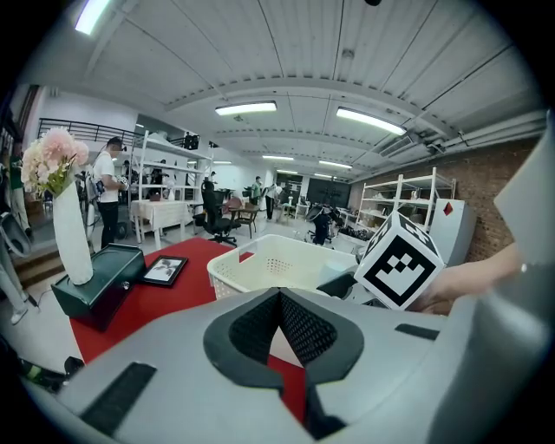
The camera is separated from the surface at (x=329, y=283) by 0.22 m.
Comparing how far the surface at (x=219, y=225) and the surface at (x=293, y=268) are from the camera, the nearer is the surface at (x=293, y=268).
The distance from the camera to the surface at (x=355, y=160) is 4.00 m.
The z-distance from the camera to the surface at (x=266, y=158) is 4.91 m.
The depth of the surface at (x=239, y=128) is 3.24 m.
